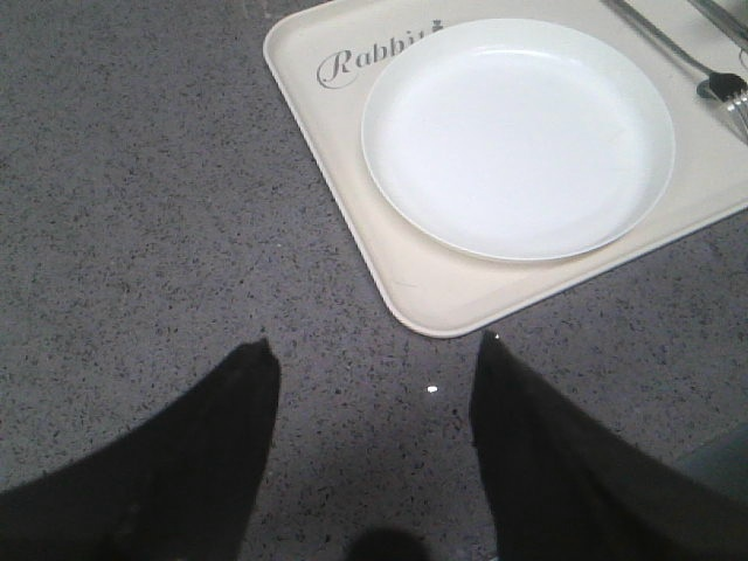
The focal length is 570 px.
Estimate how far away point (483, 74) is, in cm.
39.0
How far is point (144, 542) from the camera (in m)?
0.067
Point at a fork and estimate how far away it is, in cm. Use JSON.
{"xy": [728, 88], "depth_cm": 36.8}
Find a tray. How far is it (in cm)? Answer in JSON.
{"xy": [329, 52], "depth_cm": 41.1}
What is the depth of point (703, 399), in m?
0.282
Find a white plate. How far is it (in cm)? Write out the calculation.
Position in the image: (518, 139)
Opposite edges: (361, 139), (673, 139)
Apparent span = 673 - 361 = 312 px
Actual span: about 18.4 cm
Depth = focal length * actual span / apparent span = 570 * 18.4 / 312 = 33.6 cm
